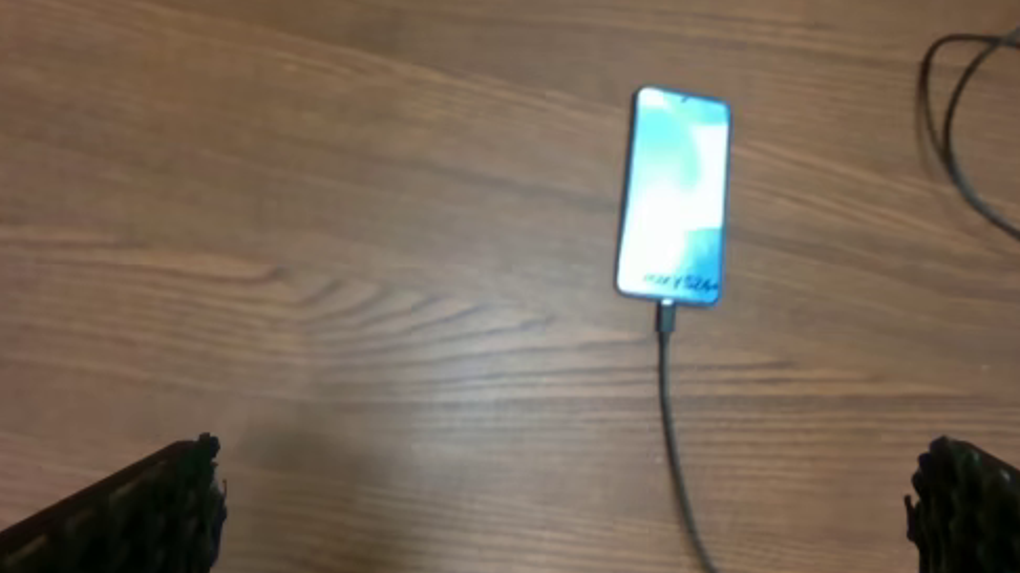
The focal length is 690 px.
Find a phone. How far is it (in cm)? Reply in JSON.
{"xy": [668, 257], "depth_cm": 48.2}
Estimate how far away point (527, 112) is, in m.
0.494
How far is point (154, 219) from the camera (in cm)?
42.6
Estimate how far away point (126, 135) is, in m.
0.434
